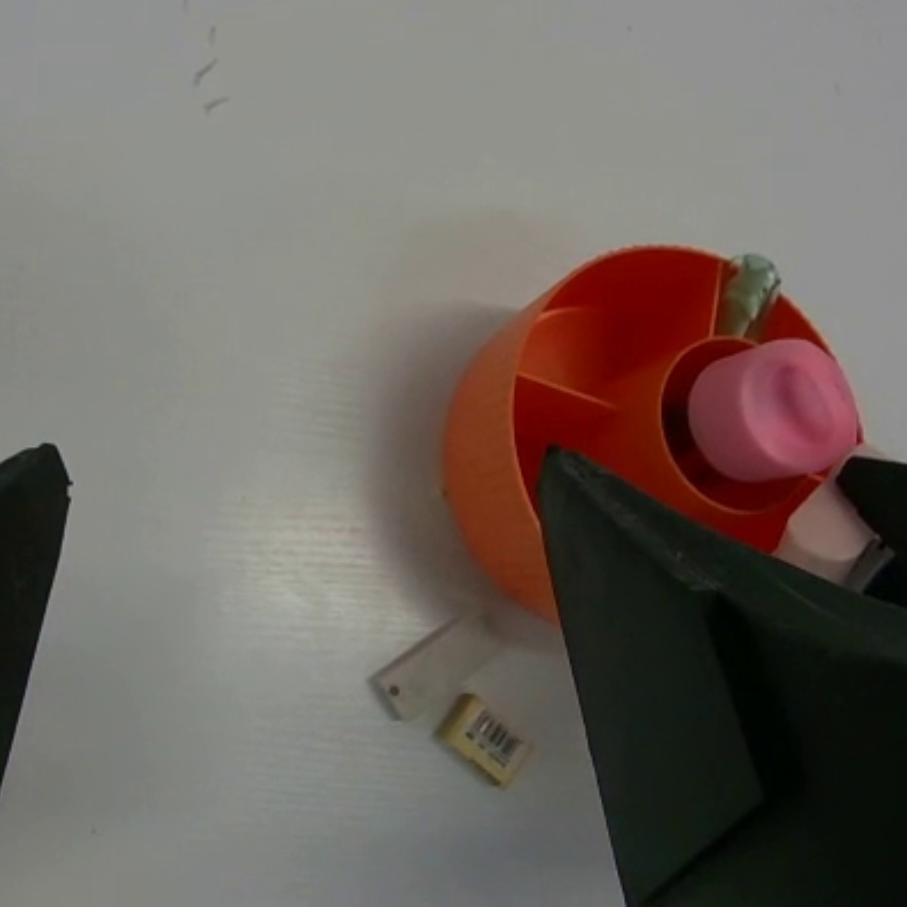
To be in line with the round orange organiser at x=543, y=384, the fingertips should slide 8.0 cm right.
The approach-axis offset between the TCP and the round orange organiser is 11.4 cm.
